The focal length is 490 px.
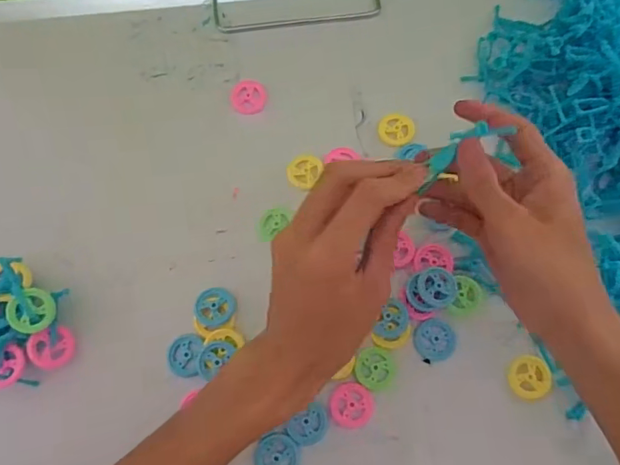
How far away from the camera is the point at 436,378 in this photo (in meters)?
0.354

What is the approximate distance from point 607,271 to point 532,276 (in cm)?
11.9

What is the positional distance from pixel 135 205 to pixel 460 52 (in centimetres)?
32.2

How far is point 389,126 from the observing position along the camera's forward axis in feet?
1.338

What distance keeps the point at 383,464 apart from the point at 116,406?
21.2 cm

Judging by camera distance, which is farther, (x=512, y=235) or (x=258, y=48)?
(x=258, y=48)

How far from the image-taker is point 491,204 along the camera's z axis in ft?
0.875

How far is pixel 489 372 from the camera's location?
0.352 m

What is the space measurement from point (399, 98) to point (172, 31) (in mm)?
212

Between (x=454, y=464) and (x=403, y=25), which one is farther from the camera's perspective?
(x=403, y=25)

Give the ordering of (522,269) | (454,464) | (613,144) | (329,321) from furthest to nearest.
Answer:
(613,144), (454,464), (522,269), (329,321)

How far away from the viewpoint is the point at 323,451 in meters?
0.339

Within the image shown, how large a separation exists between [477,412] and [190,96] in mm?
340

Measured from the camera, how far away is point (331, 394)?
346 millimetres

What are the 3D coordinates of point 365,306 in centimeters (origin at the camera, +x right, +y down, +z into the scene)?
(3.0, 4.0, 26.5)

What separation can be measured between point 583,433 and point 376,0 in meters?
0.387

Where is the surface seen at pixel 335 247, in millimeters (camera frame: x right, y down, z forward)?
(12, 7, 235)

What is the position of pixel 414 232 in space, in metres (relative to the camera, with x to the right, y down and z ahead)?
(0.083, 0.000, 0.390)

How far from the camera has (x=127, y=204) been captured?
419mm

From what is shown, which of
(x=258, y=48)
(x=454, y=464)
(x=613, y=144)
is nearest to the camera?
(x=454, y=464)

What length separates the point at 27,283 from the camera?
34.9 centimetres

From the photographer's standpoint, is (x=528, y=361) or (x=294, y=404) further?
(x=528, y=361)

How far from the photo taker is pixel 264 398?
0.879 ft
